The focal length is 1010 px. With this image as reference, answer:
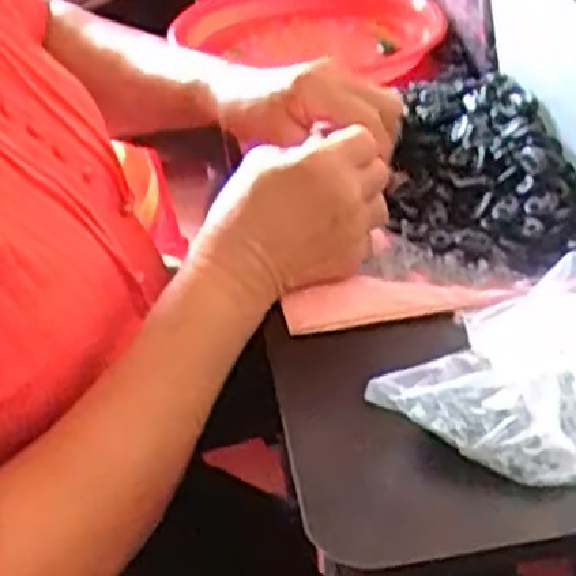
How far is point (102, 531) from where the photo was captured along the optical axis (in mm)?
517

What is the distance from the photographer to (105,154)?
693 millimetres

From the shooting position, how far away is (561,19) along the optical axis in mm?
703

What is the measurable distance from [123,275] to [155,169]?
128.9 cm

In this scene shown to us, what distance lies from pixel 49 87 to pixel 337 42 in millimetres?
381

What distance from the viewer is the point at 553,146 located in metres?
0.631

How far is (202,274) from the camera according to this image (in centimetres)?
55.3

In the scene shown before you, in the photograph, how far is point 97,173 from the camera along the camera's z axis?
0.667 metres

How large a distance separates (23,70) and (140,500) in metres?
0.290

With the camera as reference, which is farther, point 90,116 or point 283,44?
point 283,44

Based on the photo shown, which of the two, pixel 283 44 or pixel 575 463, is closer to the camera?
pixel 575 463

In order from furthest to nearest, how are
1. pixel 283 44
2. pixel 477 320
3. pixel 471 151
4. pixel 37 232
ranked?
pixel 283 44 > pixel 471 151 > pixel 37 232 > pixel 477 320

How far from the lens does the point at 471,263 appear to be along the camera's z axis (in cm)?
60.6

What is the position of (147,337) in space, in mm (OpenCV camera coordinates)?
(-73, 26, 534)

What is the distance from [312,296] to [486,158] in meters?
0.154

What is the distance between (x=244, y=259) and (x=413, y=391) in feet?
0.420

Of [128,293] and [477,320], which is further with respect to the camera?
[128,293]

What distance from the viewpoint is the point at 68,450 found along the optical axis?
0.503m

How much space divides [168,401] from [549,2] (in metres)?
0.396

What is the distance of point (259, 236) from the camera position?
1.819 feet

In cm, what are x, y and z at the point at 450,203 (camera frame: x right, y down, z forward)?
(10.3, -5.4, 64.2)

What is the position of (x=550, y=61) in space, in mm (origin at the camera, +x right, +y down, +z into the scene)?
(188, -162, 716)

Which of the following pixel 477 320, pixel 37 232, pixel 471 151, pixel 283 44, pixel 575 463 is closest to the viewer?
pixel 575 463
